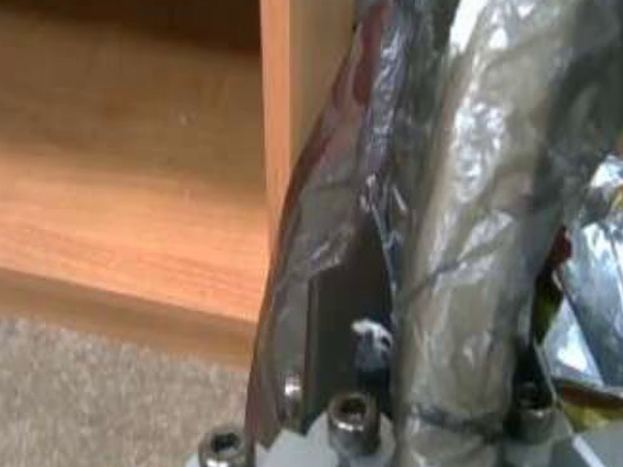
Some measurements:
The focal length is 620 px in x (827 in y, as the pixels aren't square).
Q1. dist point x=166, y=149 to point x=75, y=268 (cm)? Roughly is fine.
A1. ~10 centimeters

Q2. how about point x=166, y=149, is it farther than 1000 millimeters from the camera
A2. nope

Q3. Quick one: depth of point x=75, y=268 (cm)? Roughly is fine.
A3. ~40 centimeters

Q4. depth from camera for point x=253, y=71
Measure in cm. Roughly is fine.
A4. ~50 centimeters

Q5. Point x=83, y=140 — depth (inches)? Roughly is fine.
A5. ~18 inches

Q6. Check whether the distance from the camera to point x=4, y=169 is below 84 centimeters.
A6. yep

